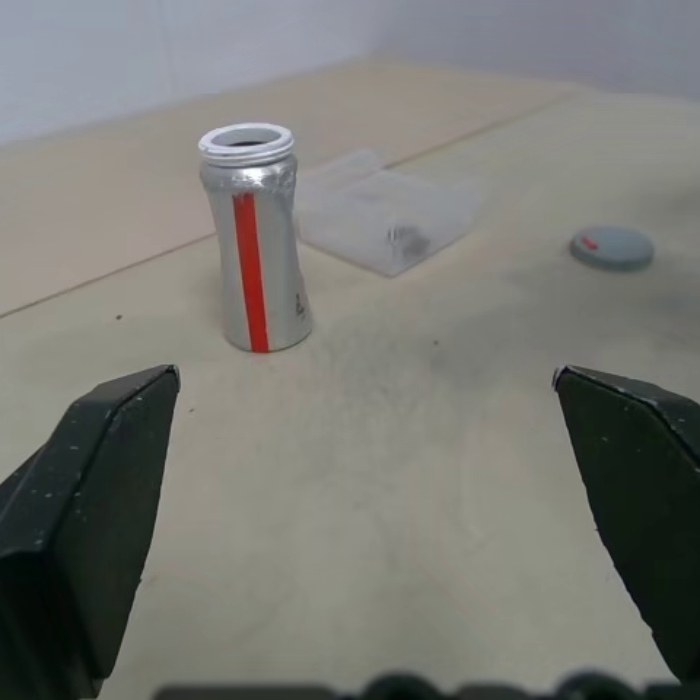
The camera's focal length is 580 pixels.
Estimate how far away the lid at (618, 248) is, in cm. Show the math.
True span ≈ 5.0 cm
Edges: (569, 244), (653, 252)
Span in the image = sqrt((653 - 569)^2 + (252 - 244)^2) = 84 px
Depth = focal length * true span / span in the image = 580 * 5.0 / 84 = 34.5 cm
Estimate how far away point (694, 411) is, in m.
0.076
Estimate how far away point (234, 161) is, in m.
0.248
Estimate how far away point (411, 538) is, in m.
0.199
